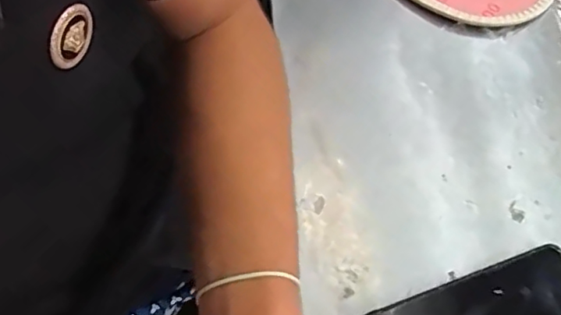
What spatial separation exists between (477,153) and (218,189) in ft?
0.796

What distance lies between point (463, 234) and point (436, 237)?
0.071 ft

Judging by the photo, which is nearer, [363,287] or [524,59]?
[363,287]

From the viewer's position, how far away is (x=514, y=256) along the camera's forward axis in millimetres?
419

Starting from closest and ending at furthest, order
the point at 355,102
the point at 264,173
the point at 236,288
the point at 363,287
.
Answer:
the point at 236,288
the point at 264,173
the point at 363,287
the point at 355,102

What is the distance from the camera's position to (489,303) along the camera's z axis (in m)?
0.402

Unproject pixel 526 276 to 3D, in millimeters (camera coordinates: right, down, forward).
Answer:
(176, 84, 406)

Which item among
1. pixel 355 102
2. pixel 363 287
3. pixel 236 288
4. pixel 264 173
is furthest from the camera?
pixel 355 102

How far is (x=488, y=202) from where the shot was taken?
0.440 metres

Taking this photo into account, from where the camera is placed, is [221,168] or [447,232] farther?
[447,232]

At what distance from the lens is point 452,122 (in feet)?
1.528

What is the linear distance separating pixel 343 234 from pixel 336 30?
18.4 centimetres

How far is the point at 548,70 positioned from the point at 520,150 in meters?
0.076

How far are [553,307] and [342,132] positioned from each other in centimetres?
19.9

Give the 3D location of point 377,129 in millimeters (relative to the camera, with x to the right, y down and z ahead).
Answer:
(80, -24, 464)

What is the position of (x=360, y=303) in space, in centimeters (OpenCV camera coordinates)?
(5.8, 10.6, 41.6)

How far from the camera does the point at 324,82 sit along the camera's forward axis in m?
0.478

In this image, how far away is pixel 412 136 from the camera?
0.460m

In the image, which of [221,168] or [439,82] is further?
[439,82]

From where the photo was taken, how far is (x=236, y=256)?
0.290 metres

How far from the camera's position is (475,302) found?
0.404m

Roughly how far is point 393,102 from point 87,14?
28.9 cm

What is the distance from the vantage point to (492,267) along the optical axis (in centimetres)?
41.2
